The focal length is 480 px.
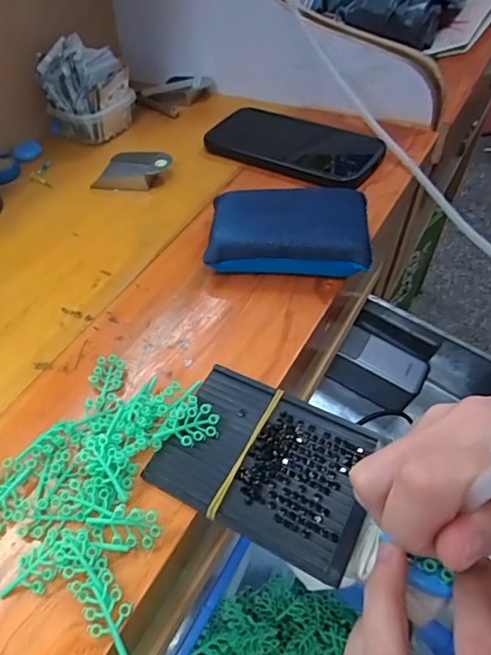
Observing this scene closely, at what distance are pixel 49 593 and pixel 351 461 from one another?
0.16 meters

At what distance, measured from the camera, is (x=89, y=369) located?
0.995 feet

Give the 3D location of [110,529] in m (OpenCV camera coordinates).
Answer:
(-0.068, 0.101, 0.230)

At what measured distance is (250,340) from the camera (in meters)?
0.32

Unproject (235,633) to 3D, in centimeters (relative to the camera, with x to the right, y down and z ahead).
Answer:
(-0.9, 23.4, 36.2)

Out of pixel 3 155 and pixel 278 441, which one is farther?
pixel 3 155

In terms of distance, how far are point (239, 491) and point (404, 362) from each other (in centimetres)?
37.6

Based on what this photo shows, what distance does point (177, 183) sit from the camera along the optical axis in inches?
17.50

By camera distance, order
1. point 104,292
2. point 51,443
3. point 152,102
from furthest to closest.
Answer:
point 152,102, point 104,292, point 51,443

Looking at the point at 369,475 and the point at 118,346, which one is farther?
the point at 118,346

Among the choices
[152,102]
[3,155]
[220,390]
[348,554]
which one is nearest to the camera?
[348,554]

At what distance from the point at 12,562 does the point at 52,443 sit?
63mm

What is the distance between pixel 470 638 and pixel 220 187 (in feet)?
1.21

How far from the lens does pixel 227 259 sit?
0.35 metres

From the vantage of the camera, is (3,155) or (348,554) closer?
(348,554)

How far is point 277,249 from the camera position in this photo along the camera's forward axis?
0.34 metres

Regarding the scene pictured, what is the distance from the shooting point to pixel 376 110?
498mm

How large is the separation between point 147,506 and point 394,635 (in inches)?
4.84

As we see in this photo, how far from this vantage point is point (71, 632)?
202mm

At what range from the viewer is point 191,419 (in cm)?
26.5

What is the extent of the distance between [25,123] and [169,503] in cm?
45.3

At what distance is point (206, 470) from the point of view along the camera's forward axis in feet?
0.83

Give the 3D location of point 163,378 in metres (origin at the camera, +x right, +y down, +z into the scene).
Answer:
(-0.053, 0.032, 0.298)
